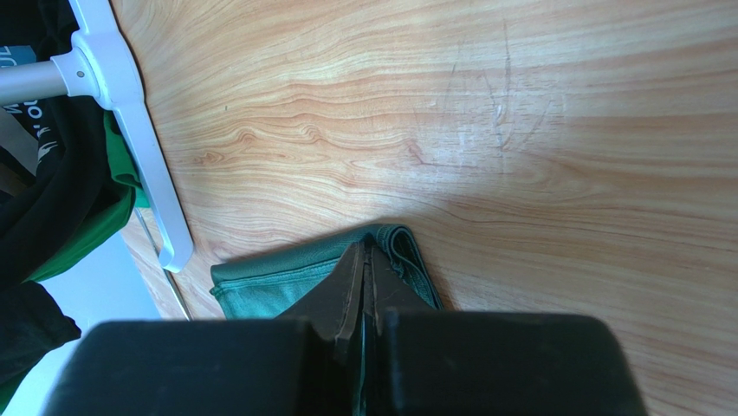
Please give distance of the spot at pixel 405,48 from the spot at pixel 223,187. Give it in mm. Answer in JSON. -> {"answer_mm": 183}
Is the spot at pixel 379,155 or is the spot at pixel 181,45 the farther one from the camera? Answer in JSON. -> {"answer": "spot at pixel 181,45"}
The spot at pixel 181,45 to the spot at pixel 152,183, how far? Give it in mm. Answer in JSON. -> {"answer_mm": 151}
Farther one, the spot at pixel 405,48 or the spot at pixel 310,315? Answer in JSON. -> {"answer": "spot at pixel 405,48"}
